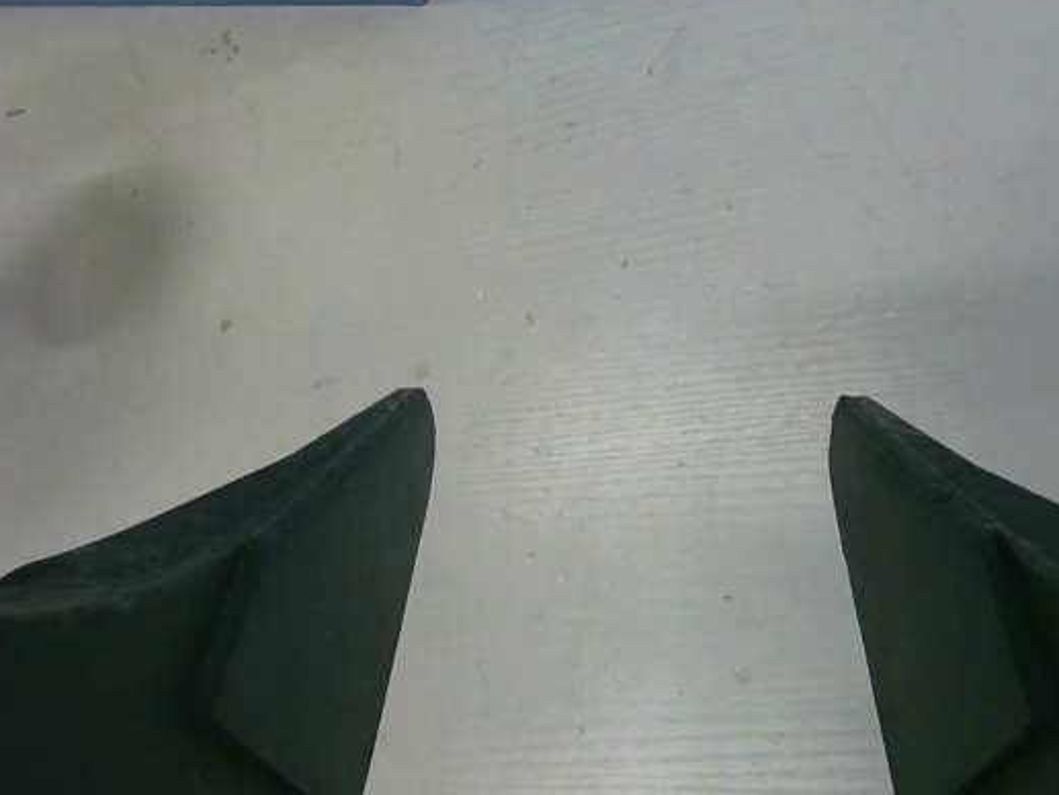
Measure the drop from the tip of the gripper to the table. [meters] about 0.124 m
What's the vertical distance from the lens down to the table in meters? about 0.264 m
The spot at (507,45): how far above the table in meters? about 0.000 m
